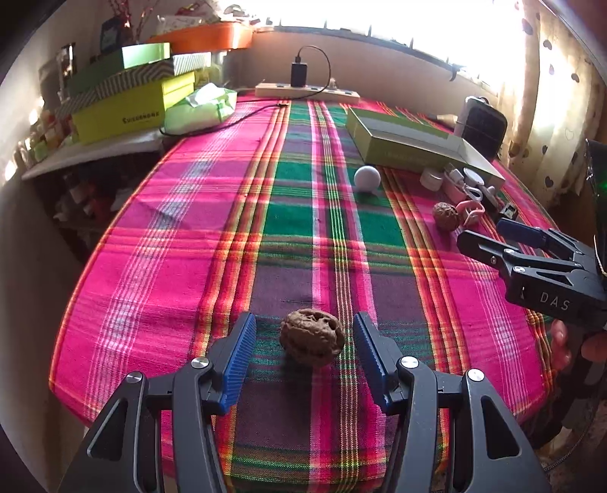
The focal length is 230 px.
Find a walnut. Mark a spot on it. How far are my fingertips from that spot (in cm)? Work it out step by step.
Where the fingertips would meet: at (303, 319), depth ≈ 13.1 cm
Walnut: at (311, 337), depth ≈ 9.8 cm
Forward = object depth - fingertip depth = 9.8 - 13.1 = -3.3 cm
Right of the fingertips ≈ 0.4 cm
Down from the fingertips ≈ 0.0 cm
Total distance = sqrt(forward^2 + right^2 + down^2) = sqrt((-3.3)^2 + 0.4^2 + 0.0^2) = 3.3 cm
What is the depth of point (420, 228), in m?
0.191
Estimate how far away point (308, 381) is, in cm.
10.8
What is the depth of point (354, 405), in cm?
10.0
